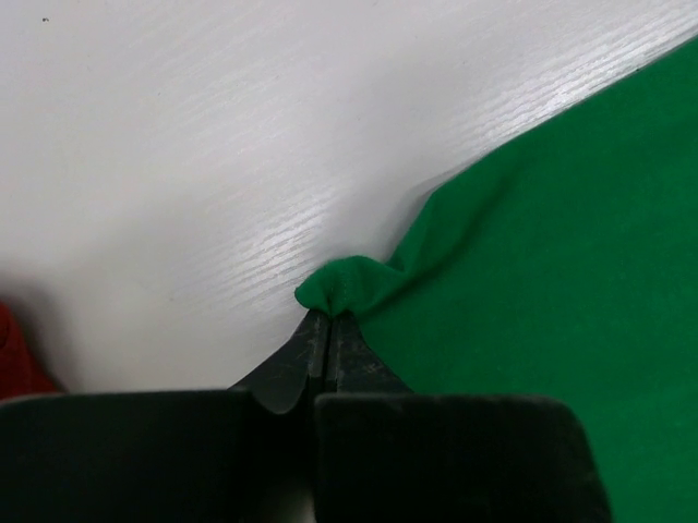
camera to the surface at 541,130 longer than camera to the surface at 59,345? No.
Estimate how far from the lens the surface at 64,194 is. Answer in a sentence. The surface at 64,194 appears at a camera distance of 0.150 m.
Work out how far the surface at 660,123 is from the camera's viewpoint. Answer in a sentence. The photo places the surface at 660,123 at a depth of 0.126 m.
For my depth test, please say which of the surface at 350,345 and the surface at 455,169 is the farther object. Answer in a sentence. Depth comparison of the surface at 350,345 and the surface at 455,169: the farther is the surface at 455,169.
